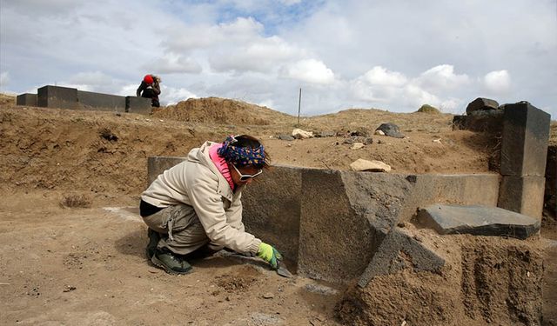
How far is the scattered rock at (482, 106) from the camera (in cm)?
449.6
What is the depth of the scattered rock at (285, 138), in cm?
467.6
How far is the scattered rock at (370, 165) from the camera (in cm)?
308.4
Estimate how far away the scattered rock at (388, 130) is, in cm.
438.1
